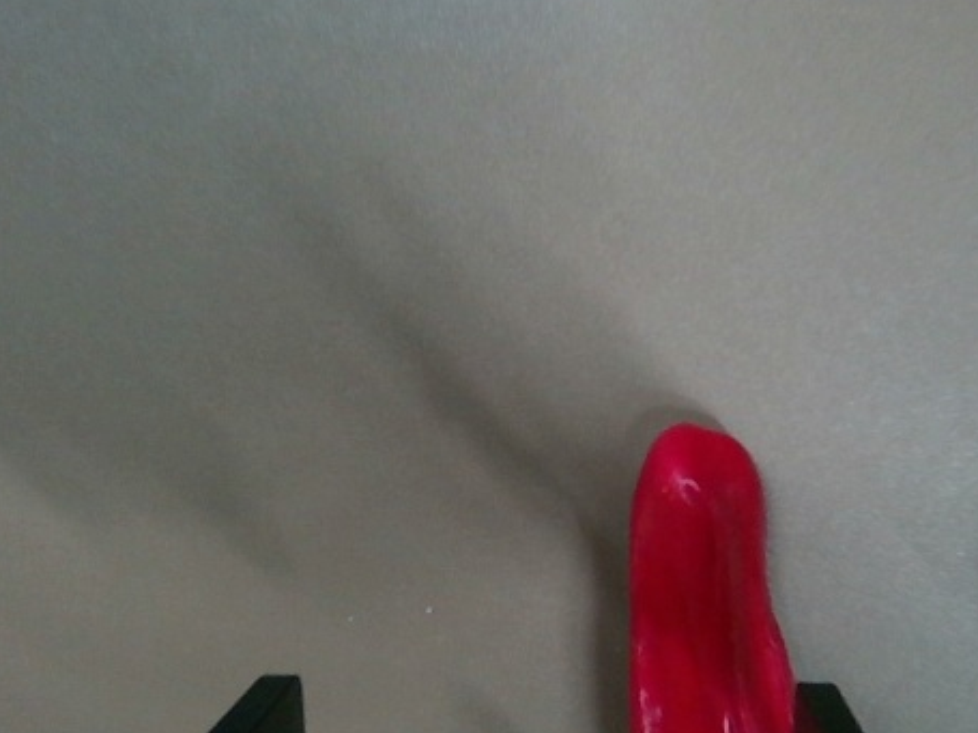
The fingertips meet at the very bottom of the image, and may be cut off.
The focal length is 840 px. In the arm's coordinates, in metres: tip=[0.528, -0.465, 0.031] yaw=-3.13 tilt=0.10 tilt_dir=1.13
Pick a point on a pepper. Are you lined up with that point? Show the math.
Pepper: at (710, 676)
Where the gripper would land: (565, 650)
Error right in the picture: about 0.033 m
Error up in the picture: about 0.003 m
Picture right, in the arm's axes = (cos(yaw), sin(yaw)) = (cos(-3.13), sin(-3.13)) = (-1.000, -0.012)
Picture up, in the arm's axes = (-sin(yaw), cos(yaw)) = (0.012, -1.000)
Move = error right * picture right + error up * picture up = 0.033 * (-1.000, -0.012) + 0.003 * (0.012, -1.000) = (-0.033, -0.003) m
Goal = tip + move = (0.528, -0.465) + (-0.033, -0.003) = (0.495, -0.468) m
Length of the move = sqrt((-0.033)^2 + (-0.003)^2) = 0.033 m
Lined up (within 0.02 m)? 0.033 >= 0.02, so no
